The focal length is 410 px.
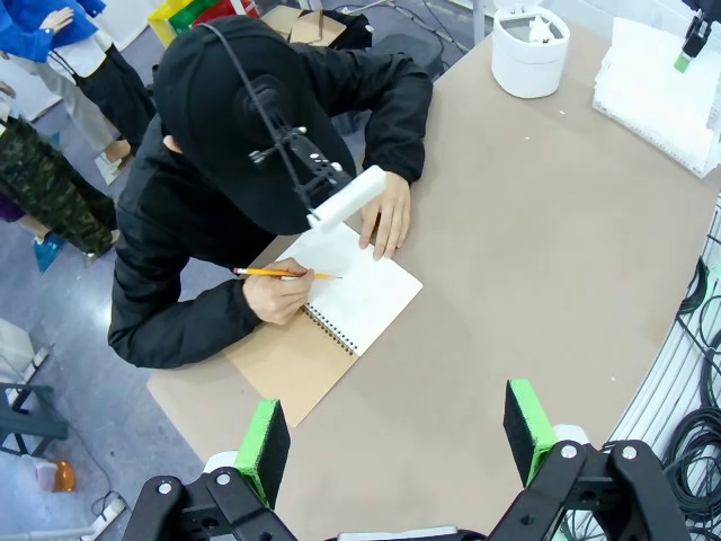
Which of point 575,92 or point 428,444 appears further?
point 575,92

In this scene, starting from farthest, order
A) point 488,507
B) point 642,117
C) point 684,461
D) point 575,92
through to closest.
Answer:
1. point 575,92
2. point 642,117
3. point 684,461
4. point 488,507

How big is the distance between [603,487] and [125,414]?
1872mm

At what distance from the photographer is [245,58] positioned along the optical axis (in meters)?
0.358

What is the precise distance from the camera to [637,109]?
24.01 inches

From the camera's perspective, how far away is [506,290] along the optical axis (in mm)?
567

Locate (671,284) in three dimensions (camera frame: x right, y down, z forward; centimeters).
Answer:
(49.8, 1.3, 51.5)

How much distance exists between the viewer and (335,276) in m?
0.620

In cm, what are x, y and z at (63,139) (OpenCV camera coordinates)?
(-218.4, -101.1, 232.3)

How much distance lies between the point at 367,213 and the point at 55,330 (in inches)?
79.61

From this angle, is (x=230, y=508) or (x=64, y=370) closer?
(x=230, y=508)

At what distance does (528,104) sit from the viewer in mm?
680

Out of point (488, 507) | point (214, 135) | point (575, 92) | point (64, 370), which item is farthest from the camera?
point (64, 370)

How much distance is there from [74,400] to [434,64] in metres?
2.203

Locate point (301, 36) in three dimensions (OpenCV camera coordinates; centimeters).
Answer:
(-24.1, -99.1, 147.5)

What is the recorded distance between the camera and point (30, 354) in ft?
5.456

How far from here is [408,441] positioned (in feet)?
1.696

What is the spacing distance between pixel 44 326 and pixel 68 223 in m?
0.685

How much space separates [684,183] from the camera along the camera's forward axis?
1.863 feet

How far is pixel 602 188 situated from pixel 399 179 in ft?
1.146

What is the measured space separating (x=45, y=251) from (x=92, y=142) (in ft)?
2.267

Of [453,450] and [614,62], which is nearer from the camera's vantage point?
[453,450]

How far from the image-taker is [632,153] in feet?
1.991
